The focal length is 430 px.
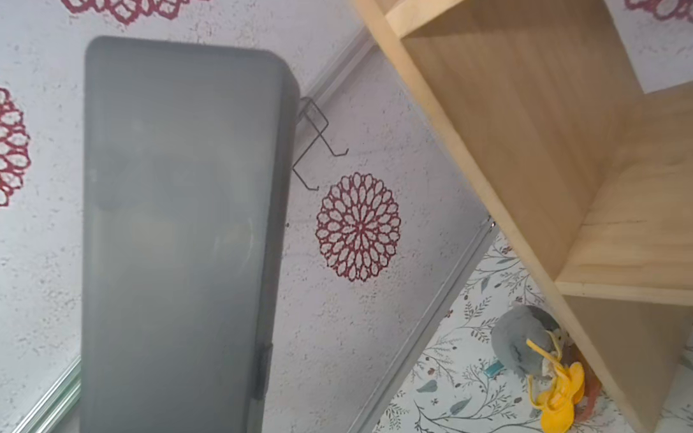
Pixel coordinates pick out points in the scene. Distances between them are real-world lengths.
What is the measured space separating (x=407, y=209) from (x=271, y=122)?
2.180 feet

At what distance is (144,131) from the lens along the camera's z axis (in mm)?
136

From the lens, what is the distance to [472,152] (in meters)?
0.292

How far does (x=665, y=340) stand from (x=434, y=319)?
33.9cm

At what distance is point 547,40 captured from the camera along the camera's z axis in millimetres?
344

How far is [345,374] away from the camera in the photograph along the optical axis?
2.336ft

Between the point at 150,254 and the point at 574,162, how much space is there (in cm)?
32.7

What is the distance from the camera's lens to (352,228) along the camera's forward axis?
2.372ft

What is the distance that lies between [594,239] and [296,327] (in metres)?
0.439

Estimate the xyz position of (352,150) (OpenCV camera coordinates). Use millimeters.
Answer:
(6, -96, 718)

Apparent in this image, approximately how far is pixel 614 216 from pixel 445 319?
38.3cm

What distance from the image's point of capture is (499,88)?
1.018ft

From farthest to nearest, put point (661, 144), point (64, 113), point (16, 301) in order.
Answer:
point (64, 113) → point (16, 301) → point (661, 144)

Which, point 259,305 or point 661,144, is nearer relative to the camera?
point 259,305

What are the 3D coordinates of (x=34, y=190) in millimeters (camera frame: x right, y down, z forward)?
(-374, -30, 474)

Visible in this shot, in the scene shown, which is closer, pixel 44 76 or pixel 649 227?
pixel 649 227

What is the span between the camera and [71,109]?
1.639 feet

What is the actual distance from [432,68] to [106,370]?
0.757ft

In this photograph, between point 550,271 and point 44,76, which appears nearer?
point 550,271

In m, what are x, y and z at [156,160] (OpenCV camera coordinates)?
(-0.063, -0.017, 0.137)

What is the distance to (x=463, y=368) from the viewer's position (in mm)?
606

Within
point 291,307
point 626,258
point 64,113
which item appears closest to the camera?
point 626,258

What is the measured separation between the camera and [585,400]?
48.0 cm
